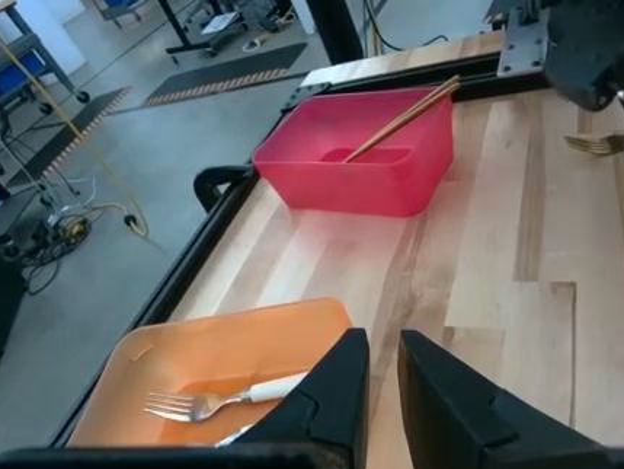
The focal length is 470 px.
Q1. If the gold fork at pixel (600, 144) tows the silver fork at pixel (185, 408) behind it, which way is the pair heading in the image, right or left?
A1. right

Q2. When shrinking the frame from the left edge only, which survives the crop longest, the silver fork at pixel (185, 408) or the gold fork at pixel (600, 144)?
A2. the gold fork

